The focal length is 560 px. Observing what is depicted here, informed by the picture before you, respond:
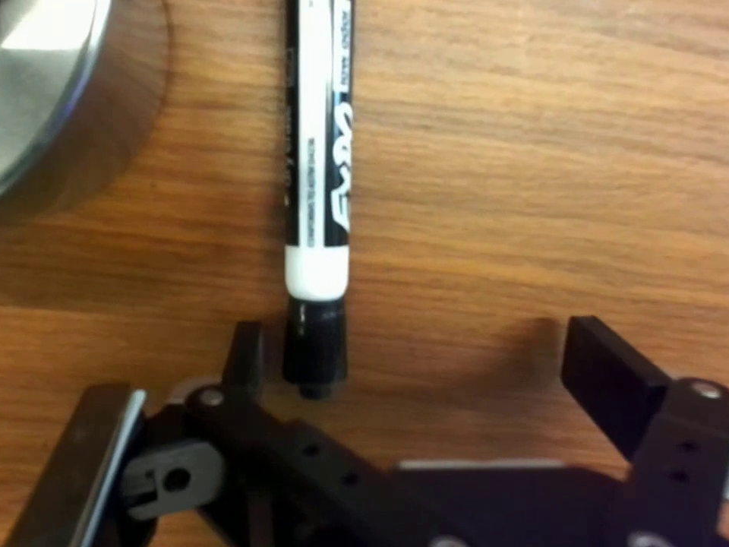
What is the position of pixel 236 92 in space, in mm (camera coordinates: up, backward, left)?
(53, -159, 37)

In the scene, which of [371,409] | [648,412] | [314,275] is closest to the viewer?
[648,412]

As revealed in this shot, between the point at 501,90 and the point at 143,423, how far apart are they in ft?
0.44

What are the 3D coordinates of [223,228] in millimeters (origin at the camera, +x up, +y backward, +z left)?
(14, -165, 42)

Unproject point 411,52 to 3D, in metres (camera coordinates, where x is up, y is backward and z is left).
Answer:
(0.065, -0.164, -0.013)

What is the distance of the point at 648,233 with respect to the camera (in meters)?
0.18

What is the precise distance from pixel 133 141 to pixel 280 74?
4.6 cm

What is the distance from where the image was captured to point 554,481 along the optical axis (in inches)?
3.75

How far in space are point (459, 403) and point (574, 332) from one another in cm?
4.5

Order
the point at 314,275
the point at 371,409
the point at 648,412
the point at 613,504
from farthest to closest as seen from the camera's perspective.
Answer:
the point at 371,409
the point at 314,275
the point at 648,412
the point at 613,504

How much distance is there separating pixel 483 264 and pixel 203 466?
106 mm

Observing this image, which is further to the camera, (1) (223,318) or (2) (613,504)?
(1) (223,318)

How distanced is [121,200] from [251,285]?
0.05 metres

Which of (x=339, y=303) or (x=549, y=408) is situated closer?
(x=339, y=303)

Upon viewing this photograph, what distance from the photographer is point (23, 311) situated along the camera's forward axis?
160mm

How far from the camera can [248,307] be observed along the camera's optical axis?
17.0cm

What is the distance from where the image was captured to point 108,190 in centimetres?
15.9

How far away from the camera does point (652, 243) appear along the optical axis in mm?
184

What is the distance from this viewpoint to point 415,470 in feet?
0.32

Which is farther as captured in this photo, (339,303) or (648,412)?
(339,303)

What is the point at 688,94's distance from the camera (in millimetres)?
178

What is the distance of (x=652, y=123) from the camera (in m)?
0.18

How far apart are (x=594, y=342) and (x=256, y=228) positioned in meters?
0.10
